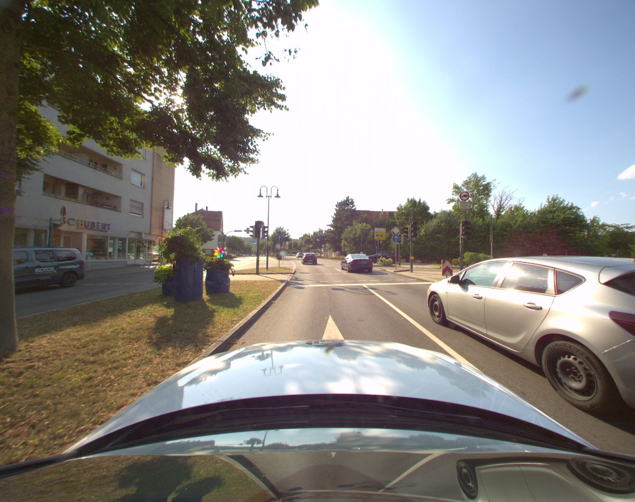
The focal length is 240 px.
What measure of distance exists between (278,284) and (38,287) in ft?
31.2

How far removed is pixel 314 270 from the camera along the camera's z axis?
19.3 metres

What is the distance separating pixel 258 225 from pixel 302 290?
7911mm

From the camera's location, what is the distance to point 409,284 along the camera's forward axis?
10.6 m

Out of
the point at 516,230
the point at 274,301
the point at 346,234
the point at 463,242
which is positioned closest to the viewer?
the point at 274,301

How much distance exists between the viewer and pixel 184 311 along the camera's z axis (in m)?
5.60

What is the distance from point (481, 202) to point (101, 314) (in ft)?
197

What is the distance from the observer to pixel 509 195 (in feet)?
172

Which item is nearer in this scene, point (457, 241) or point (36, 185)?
point (36, 185)

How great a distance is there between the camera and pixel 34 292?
9.51 metres

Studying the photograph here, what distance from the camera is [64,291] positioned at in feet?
31.9

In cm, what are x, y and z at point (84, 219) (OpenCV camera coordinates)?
(-1699, -213, 1702)

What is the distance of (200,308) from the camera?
5830 millimetres

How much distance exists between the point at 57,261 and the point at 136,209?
13.6 m

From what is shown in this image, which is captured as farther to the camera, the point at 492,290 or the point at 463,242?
the point at 463,242

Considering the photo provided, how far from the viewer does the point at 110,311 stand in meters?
5.73

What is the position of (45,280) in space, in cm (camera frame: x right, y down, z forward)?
(-1134, 123, 974)

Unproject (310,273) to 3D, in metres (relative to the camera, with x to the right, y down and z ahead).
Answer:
(-0.81, 1.68, 17.16)

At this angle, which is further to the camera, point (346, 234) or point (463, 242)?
point (346, 234)

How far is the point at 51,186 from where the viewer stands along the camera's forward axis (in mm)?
16682

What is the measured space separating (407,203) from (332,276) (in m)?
44.8

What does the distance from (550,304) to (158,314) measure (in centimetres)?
685

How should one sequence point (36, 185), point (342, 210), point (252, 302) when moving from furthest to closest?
point (342, 210) → point (36, 185) → point (252, 302)
